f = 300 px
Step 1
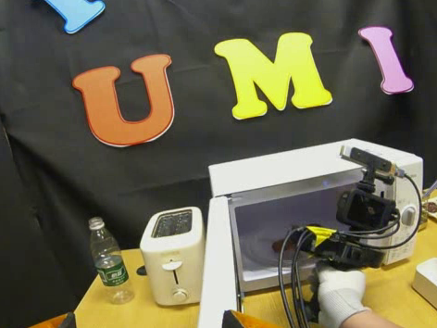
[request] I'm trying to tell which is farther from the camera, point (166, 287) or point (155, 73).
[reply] point (155, 73)
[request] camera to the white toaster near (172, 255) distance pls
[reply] 483 millimetres
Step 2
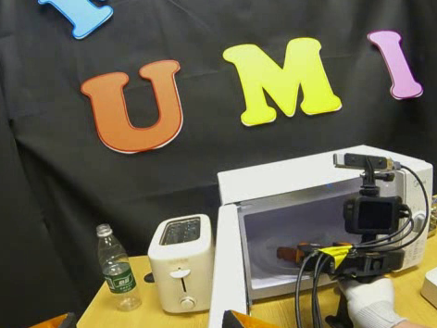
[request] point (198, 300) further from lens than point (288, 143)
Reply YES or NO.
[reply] NO
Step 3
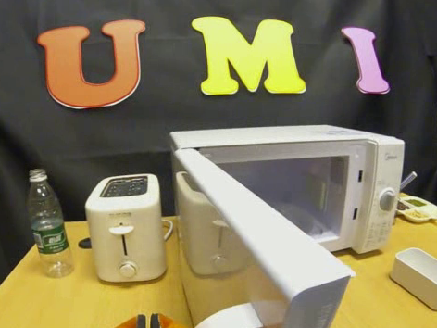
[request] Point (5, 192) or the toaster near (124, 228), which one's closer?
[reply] the toaster near (124, 228)
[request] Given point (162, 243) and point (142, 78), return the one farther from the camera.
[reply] point (142, 78)
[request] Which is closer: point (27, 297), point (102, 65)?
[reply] point (27, 297)
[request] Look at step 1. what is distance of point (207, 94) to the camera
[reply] 860 millimetres
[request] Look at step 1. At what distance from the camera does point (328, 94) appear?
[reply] 911 millimetres
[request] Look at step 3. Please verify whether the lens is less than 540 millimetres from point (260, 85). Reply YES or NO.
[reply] NO
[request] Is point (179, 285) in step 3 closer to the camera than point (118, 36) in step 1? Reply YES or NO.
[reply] YES
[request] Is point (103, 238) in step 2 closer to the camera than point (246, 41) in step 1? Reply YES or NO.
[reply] YES
